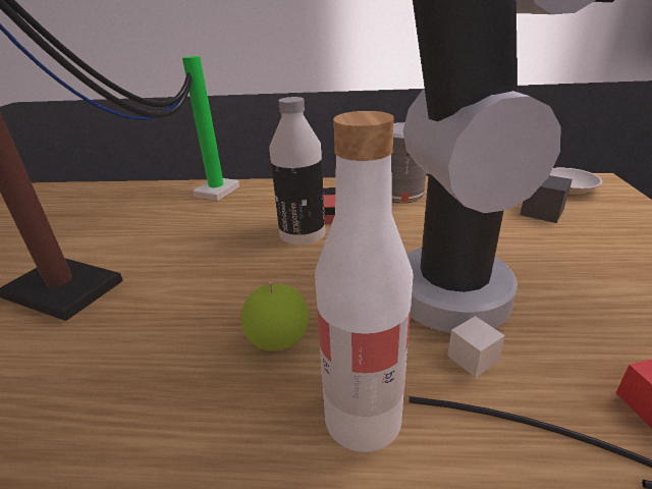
less depth (pixel (186, 220) vs the cube at pixel (475, 345)): The cube at pixel (475, 345)
the bottle at pixel (364, 290) depth: 225 mm
pixel (147, 113) depth beyond pixel (453, 352): 185 mm
camera range to pixel (479, 247): 371 mm
